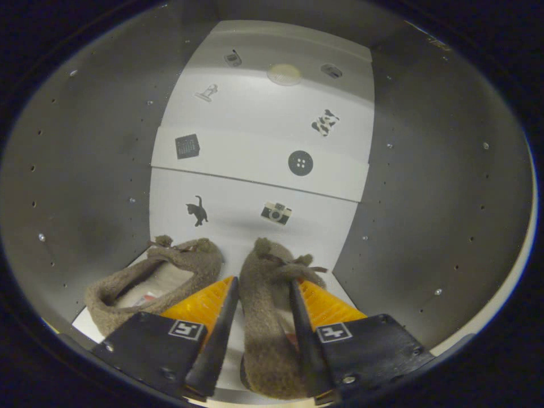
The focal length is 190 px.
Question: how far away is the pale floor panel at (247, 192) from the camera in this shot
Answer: Approx. 27.4 centimeters.

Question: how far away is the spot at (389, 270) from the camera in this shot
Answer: Approx. 18.8 centimeters.

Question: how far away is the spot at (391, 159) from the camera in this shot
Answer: Approx. 22.0 centimeters.

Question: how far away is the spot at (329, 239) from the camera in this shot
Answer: Approx. 30.2 centimeters.

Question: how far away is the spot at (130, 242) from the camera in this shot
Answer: Approx. 21.7 centimeters.

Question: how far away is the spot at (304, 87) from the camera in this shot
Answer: Approx. 24.6 centimeters.

